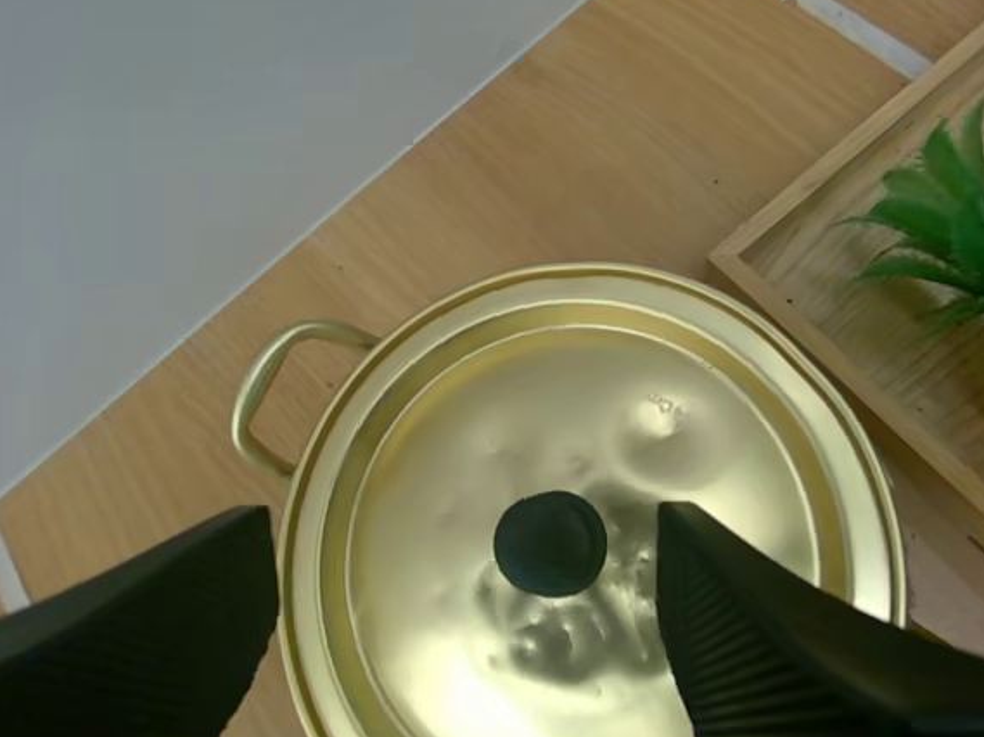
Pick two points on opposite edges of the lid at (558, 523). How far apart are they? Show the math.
Physical span ≈ 16.7 cm
Edges: (287, 523), (894, 523)
Span in the image = 894 - 287 = 607 px
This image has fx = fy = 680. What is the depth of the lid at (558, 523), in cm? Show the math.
Distance = focal length * physical span / span in the image = 680 * 16.7 / 607 = 18.7 cm
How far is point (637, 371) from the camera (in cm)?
19.7
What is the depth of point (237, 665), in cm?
9.9
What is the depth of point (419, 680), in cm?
18.5
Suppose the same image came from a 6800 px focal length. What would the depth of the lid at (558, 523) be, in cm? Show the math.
Distance = focal length * physical span / span in the image = 6800 * 16.7 / 607 = 187.1 cm
